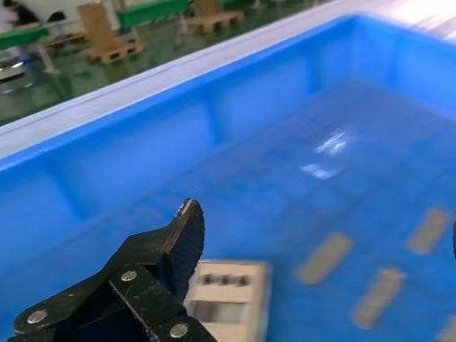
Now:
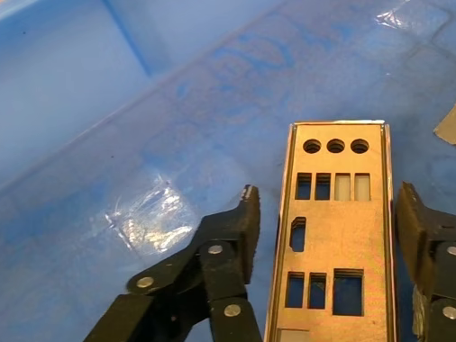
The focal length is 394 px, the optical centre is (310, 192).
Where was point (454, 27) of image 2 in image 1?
[323, 192]
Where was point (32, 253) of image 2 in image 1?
out of view
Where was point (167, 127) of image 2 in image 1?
[84, 264]
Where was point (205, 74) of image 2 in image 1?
[125, 220]
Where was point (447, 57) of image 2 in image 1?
[314, 215]
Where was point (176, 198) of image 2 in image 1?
hidden
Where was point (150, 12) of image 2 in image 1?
[84, 174]
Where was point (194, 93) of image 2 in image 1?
[112, 235]
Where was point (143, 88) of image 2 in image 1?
[69, 230]
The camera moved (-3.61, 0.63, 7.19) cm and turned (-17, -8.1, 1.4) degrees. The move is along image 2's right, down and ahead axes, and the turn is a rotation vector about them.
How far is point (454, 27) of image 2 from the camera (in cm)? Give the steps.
Match in image 1: (323, 192)
Lens distortion: small
Corrected for the turn = (323, 192) rotated by (17, 8.1, -1.4) degrees = (380, 69)
Shift in x = 380 − 454 = -74 px
Pixels from centre = 380 − 310 = 70 px
Depth = (focal length × move right − pixels from centre × move ahead) / shift = (394 × (-3.61) − 70 × 7.19) / (-74) = (-1422.34 − 503.3) / (-74) = -1925.64 / (-74) = 26.0 cm
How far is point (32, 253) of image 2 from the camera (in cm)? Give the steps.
Match in image 1: out of view, so can't triangulate
Estimated depth ≈ 19.4 cm
